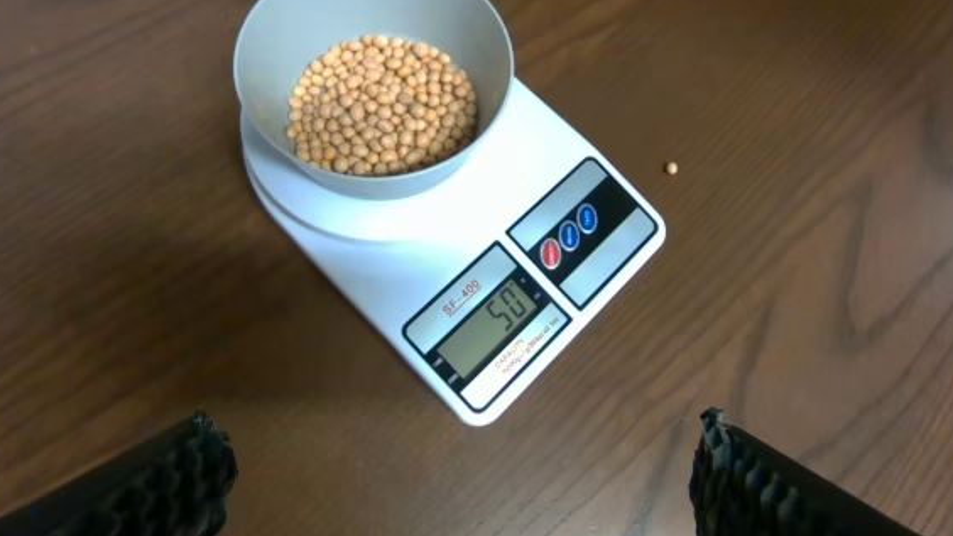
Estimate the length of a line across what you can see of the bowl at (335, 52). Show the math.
Real span ~ 11.7 cm
Endpoints: (250, 10), (487, 129)
Span in the image = sqrt((487 - 250)**2 + (129 - 10)**2) = 265 px
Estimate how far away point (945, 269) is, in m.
0.320
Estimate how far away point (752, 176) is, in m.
0.330
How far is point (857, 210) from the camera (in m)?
0.329
